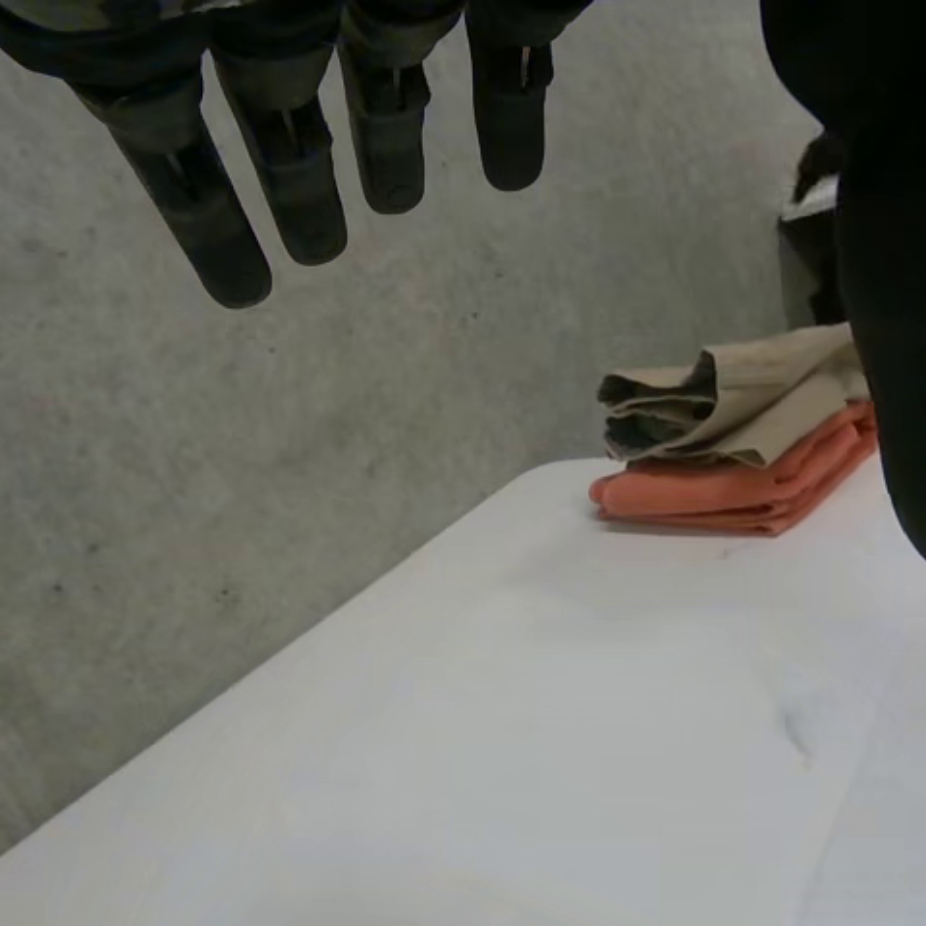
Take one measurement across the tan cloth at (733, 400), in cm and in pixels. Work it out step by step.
True size ≈ 8.8 cm
Edge pixels: (722, 345), (746, 462)
Size in the image = √((746 - 722)² + (462 - 345)²) = 119 px
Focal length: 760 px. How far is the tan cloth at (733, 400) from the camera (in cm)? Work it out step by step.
Distance from the camera = focal length × true size / size in the image = 760 × 8.8 / 119 = 56.2 cm
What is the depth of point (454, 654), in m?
0.581
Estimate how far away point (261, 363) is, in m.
0.727
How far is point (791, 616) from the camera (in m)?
0.478
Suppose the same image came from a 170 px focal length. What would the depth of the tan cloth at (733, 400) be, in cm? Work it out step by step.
Distance from the camera = focal length × true size / size in the image = 170 × 8.8 / 119 = 12.6 cm
